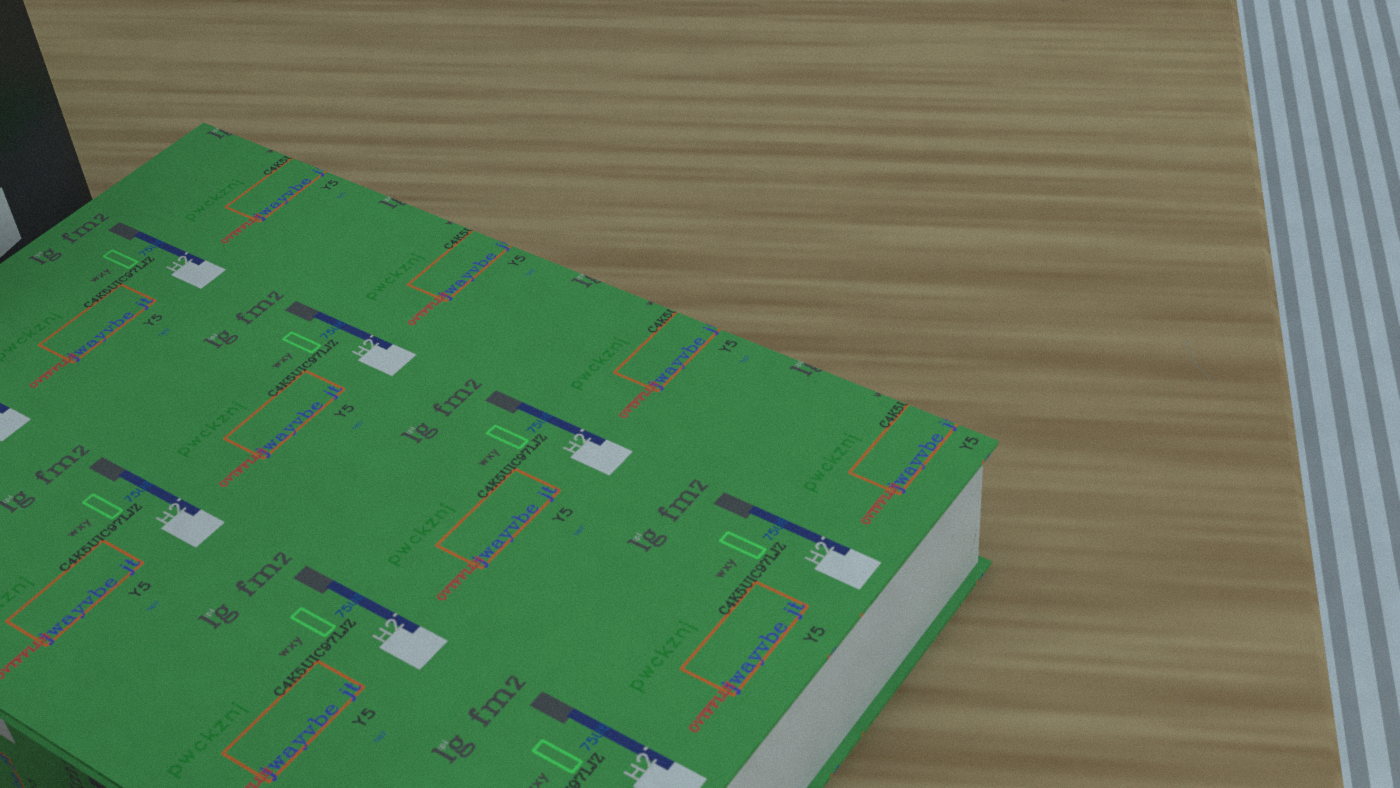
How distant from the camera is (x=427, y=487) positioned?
32.8 centimetres

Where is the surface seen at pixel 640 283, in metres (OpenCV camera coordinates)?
(-0.013, -0.024, 0.416)

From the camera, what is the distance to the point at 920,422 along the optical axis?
332 mm

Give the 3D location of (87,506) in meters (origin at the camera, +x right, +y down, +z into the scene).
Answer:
(-0.106, 0.020, 0.330)

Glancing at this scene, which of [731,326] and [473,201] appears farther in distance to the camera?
[473,201]

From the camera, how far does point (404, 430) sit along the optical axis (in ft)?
1.111

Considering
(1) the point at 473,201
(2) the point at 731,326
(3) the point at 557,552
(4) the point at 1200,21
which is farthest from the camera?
(4) the point at 1200,21

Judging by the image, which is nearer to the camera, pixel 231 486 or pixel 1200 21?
pixel 231 486

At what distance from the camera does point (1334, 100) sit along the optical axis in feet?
5.412

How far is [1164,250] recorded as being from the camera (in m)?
0.413

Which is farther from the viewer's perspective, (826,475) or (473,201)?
(473,201)

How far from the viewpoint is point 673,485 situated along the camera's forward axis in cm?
32.4

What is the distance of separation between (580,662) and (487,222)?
0.538ft

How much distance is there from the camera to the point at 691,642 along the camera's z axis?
0.979ft

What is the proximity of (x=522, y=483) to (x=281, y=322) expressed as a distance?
6.8 cm

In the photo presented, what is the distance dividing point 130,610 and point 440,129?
0.610 feet

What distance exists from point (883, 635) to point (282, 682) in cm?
9.9

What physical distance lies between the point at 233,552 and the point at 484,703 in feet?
0.186

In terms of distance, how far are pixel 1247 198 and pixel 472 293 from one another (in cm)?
17.8

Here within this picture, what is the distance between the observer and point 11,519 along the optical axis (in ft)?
1.078

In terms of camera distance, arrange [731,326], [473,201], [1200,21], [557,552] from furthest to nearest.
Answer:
[1200,21] → [473,201] → [731,326] → [557,552]

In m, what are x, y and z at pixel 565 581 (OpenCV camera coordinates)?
(-0.022, 0.031, 0.310)

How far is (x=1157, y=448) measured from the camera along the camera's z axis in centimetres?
36.9
